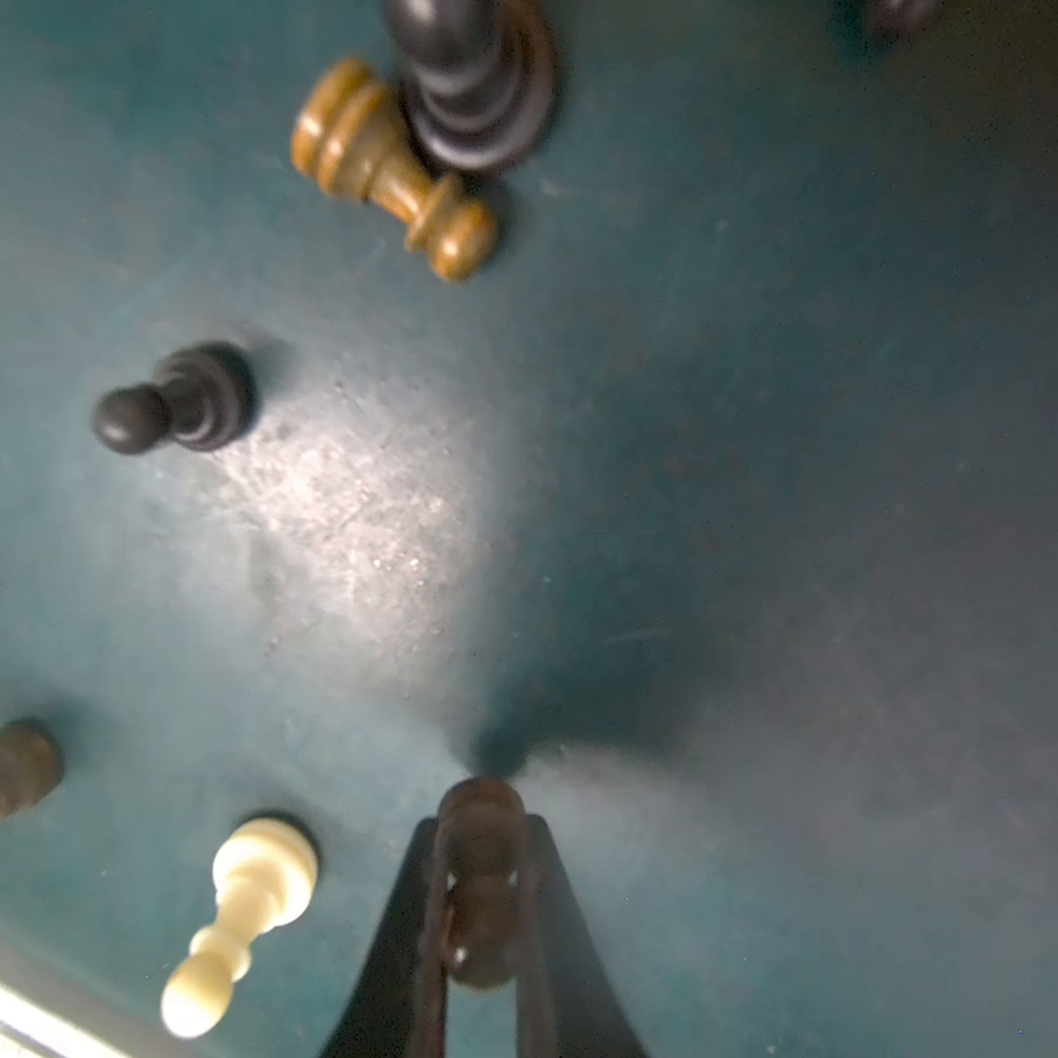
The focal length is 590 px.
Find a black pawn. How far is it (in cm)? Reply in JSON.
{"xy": [190, 409], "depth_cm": 9.6}
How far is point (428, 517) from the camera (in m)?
0.105
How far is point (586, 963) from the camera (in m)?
0.065
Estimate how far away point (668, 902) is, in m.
0.119
